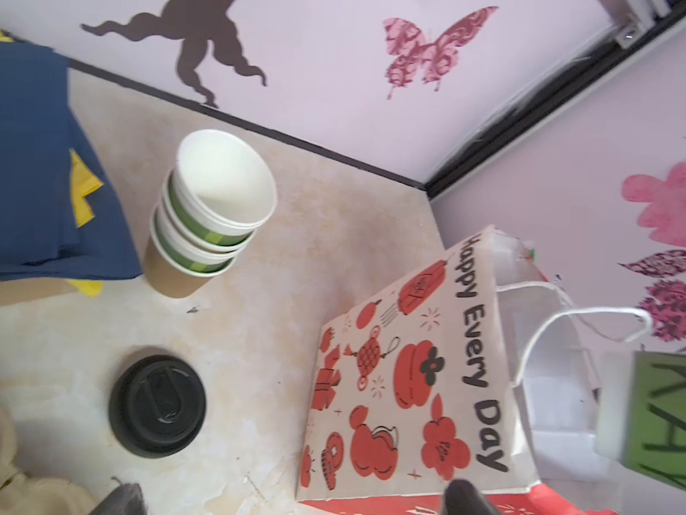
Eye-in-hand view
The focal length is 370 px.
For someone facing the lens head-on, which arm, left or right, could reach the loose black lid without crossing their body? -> right
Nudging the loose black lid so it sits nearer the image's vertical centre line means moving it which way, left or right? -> right
